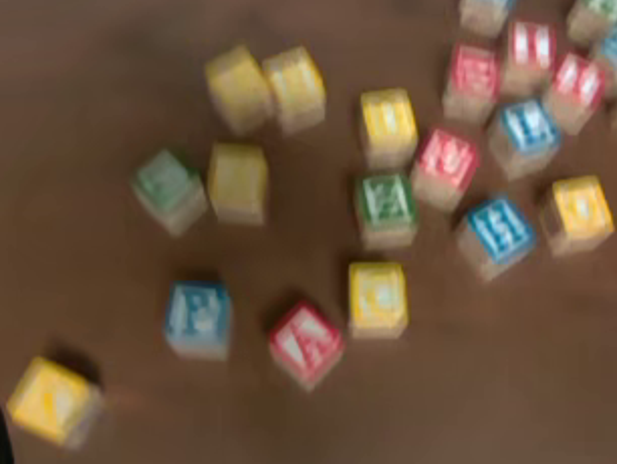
For someone standing across from the camera and looking straight back at it, is the yellow cube at (380, 297) to the right or left of the yellow-topped cube at (240, 170)?
Answer:
left
After rotating the image 360 degrees, is the yellow-topped cube at (240, 170) on the left or right of the yellow cube at (380, 297)?
Answer:
left
